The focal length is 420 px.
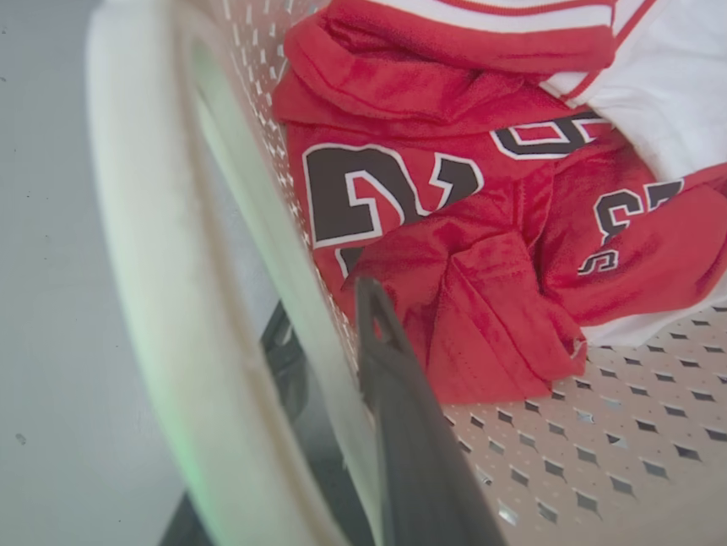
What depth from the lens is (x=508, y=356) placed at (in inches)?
7.59

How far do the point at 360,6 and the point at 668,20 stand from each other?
0.140 metres

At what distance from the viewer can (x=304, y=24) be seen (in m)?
0.170

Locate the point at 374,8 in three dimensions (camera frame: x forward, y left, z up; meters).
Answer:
(0.162, -0.004, 0.106)

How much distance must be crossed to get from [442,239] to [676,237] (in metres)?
0.101

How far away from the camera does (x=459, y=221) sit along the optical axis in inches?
7.76

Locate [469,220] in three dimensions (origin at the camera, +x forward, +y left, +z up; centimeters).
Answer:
(19.9, -5.0, 2.5)

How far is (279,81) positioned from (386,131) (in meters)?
0.054

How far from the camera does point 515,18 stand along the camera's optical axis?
0.167 m

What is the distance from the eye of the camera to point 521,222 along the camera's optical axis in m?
0.201

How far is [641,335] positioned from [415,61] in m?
0.166

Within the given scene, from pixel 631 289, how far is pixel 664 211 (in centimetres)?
3.6

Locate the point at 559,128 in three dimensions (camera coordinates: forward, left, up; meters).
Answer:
(0.189, -0.089, 0.066)

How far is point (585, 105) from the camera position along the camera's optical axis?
184 mm

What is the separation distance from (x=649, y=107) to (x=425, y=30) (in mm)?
102

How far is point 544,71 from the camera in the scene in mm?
174

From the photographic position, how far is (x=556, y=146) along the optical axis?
18.8 centimetres

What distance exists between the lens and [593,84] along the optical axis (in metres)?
0.179
